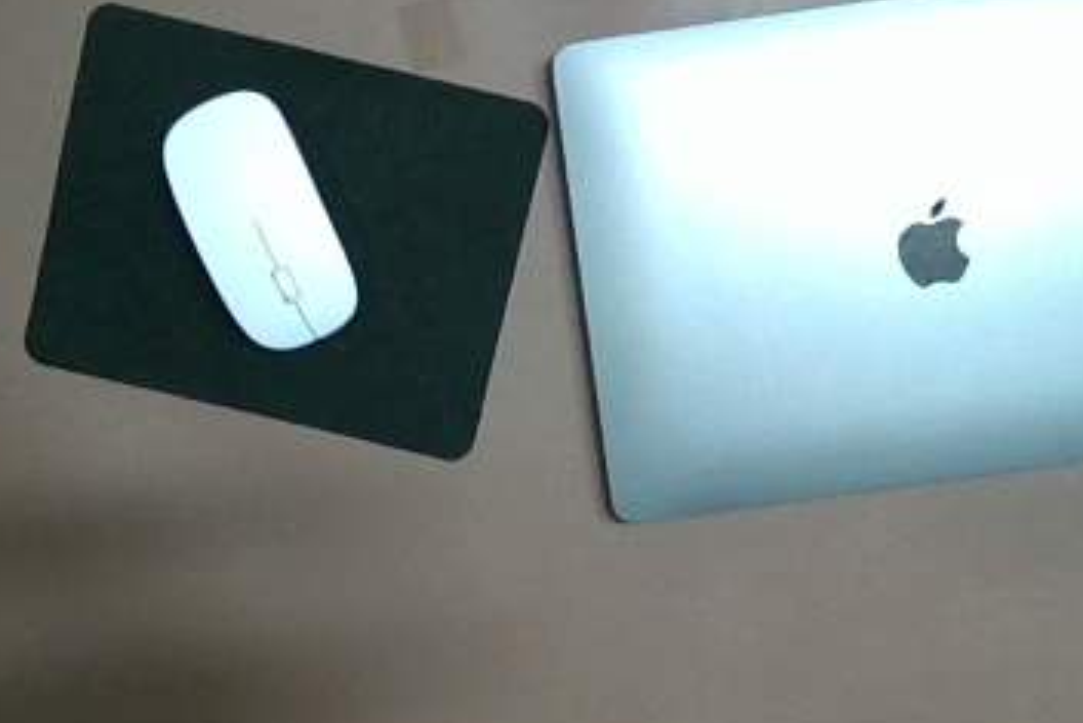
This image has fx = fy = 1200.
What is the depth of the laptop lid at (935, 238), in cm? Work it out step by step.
Actual span: about 20.8 cm
Edge pixels: (901, 0), (969, 475)
Span in pixels = sqrt((969 - 901)^2 + (475 - 0)^2) = 480 px
Distance = focal length * actual span / span in pixels = 1200 * 20.8 / 480 = 52.0 cm
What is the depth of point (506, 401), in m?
0.54
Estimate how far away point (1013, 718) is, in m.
0.55
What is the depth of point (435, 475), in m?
0.54
